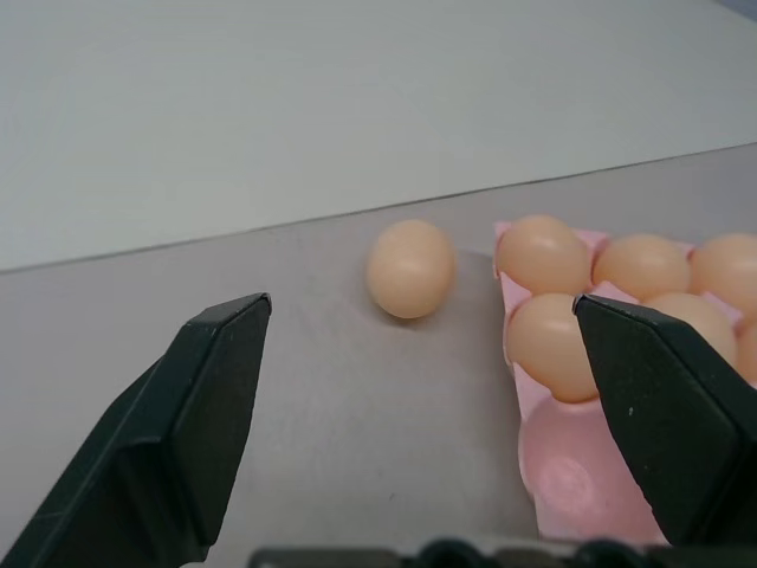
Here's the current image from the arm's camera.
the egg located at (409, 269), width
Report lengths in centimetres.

roughly 4.1 centimetres

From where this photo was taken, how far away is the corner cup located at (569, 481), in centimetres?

roughly 15.8 centimetres

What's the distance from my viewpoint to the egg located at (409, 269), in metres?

roughly 0.201 metres

